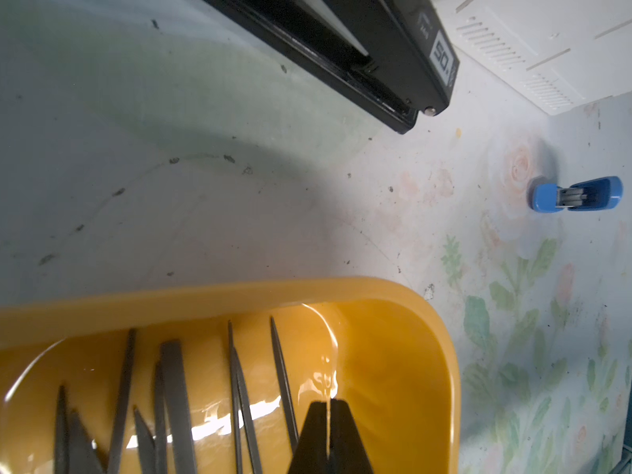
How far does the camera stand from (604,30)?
153mm

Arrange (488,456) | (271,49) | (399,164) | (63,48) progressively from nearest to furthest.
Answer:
(63,48), (271,49), (399,164), (488,456)

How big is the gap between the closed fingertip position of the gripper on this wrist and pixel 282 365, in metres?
0.042

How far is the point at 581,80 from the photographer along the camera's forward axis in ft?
0.631

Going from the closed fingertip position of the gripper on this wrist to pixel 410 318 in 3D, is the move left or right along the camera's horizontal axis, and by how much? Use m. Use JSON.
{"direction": "right", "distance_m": 0.028}

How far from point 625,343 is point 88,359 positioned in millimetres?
668

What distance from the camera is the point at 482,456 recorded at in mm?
222

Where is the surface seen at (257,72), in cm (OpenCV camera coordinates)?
(-2.5, -6.8, 12.3)

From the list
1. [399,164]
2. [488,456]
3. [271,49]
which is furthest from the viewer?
[488,456]

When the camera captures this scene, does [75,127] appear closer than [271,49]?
Yes

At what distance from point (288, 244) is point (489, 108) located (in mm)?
185

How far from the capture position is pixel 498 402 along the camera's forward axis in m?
0.230

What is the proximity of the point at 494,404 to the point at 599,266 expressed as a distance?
0.811 feet

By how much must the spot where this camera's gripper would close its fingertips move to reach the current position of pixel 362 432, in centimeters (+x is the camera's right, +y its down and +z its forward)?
(2.1, 4.4, 4.6)

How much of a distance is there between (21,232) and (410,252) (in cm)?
17.7

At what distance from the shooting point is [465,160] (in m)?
0.191

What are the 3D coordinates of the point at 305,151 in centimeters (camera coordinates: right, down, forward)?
(-0.5, -3.9, 13.5)

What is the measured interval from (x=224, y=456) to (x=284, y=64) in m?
0.172

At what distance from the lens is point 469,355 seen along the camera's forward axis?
20.6cm

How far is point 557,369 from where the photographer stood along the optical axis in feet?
0.930

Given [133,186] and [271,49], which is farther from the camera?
[271,49]

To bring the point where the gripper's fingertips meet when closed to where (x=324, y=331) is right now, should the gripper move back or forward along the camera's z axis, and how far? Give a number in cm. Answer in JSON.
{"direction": "forward", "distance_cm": 4.8}

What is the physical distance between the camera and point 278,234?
0.130 metres

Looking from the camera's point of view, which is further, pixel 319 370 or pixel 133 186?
pixel 319 370

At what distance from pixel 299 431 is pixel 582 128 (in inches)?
15.05

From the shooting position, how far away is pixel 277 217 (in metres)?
0.130

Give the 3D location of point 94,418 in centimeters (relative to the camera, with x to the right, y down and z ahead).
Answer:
(-8.2, 6.3, 9.8)
